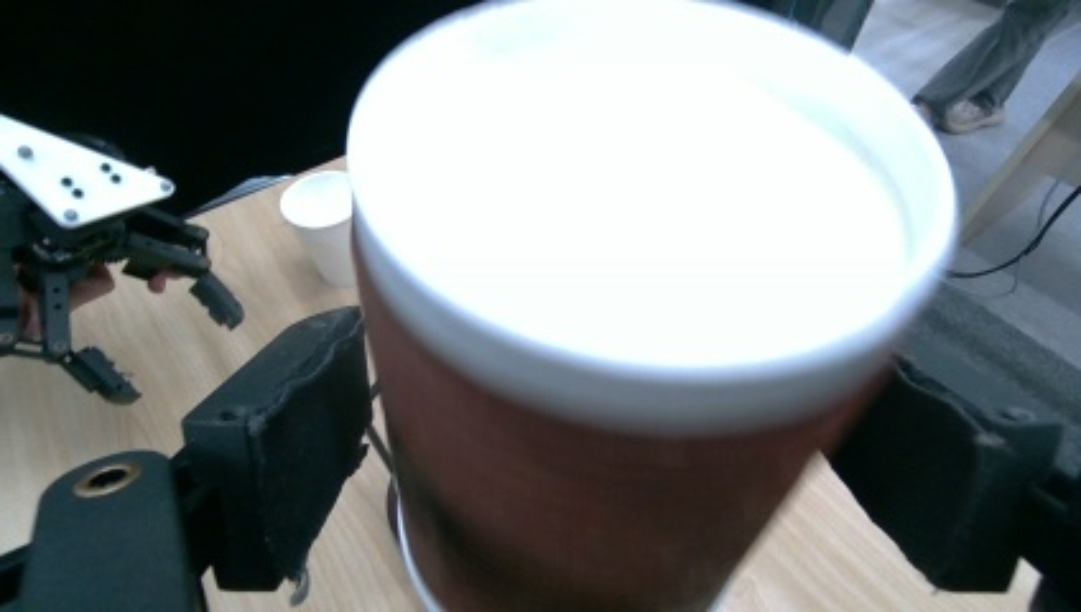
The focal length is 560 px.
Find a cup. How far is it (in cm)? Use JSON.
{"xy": [317, 197], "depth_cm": 50.9}
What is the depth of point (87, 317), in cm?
51.3
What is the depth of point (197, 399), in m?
0.462
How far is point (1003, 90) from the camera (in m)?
1.641
